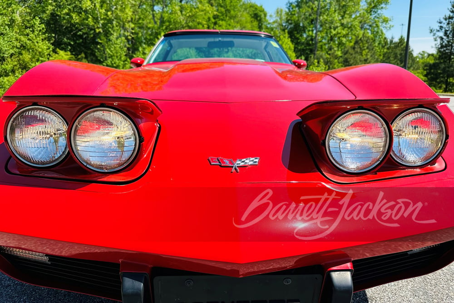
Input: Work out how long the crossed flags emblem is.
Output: 10.7 centimeters
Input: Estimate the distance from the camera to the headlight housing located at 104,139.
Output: 94.2 centimeters
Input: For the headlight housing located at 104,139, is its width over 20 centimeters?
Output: no
